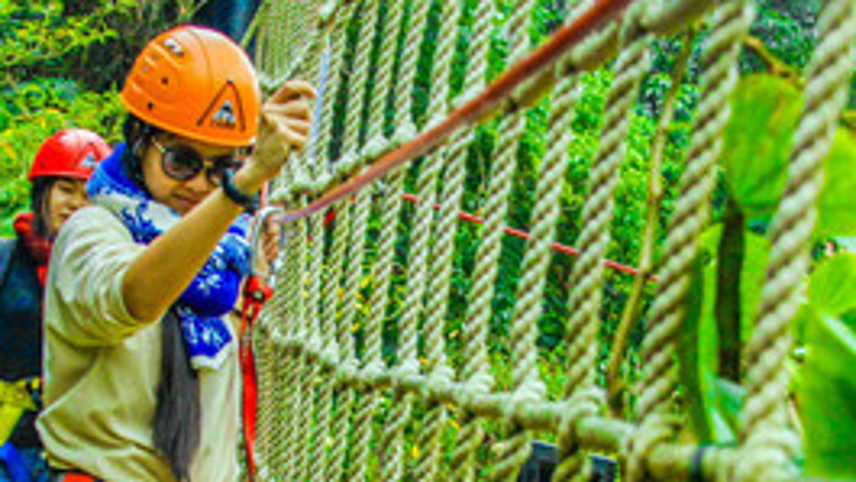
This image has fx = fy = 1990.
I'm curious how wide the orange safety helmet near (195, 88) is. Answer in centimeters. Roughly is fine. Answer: Roughly 22 cm
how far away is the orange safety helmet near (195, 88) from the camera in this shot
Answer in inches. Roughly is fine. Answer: Roughly 130 in
